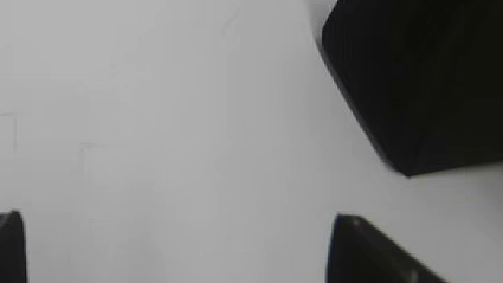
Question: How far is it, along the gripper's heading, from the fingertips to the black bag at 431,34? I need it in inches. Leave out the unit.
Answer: 9.3

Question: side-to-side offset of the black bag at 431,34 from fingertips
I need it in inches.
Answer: 6.0 right

